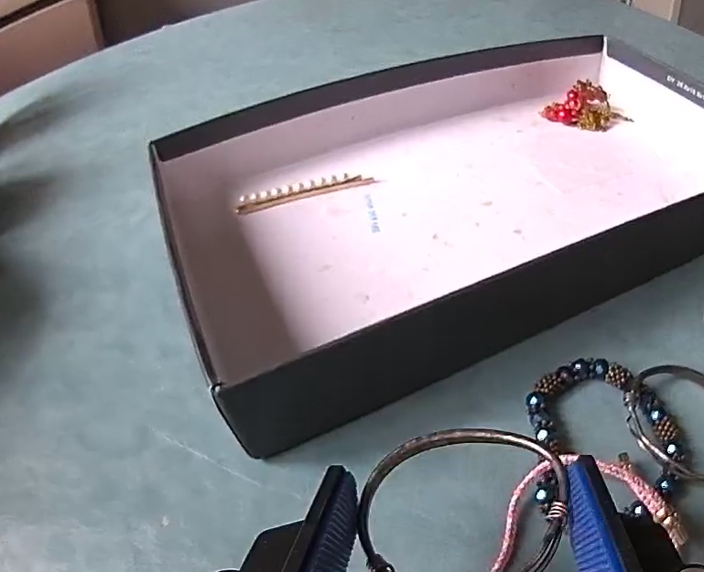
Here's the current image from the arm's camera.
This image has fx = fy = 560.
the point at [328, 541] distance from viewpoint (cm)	9.5
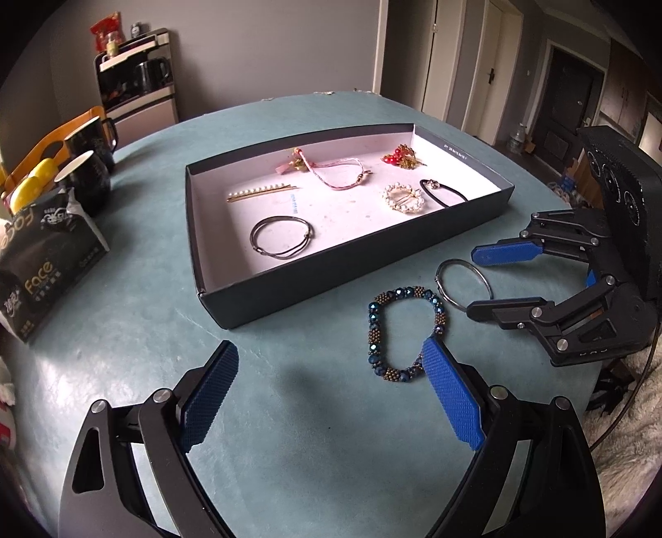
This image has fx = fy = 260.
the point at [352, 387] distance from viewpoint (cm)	12.9
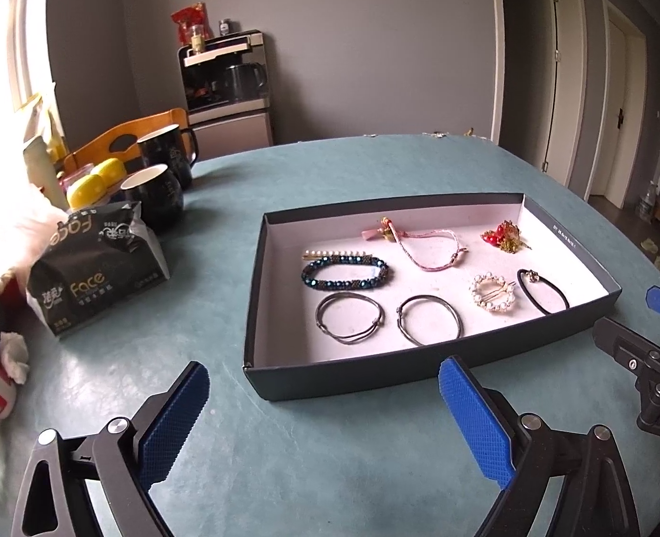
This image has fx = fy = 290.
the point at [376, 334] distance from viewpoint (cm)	20.0
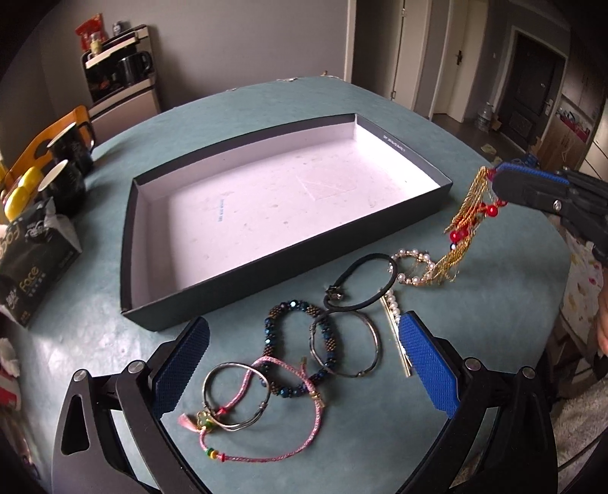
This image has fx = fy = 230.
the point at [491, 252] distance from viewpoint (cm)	18.9
